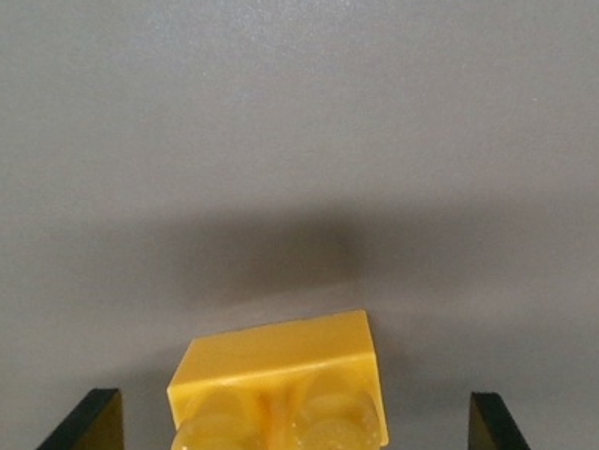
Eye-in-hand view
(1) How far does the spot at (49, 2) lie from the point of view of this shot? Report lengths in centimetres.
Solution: Roughly 18.9 cm.
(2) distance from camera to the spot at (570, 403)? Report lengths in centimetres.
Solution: Its depth is about 21.6 cm.
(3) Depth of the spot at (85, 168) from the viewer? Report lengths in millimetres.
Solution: Roughly 200 mm.
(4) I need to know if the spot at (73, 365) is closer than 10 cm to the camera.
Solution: No
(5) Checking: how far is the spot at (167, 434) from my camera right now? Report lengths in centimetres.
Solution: It's about 22.0 cm away.
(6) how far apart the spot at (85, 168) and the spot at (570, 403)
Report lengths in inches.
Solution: I'd say 7.6 in.
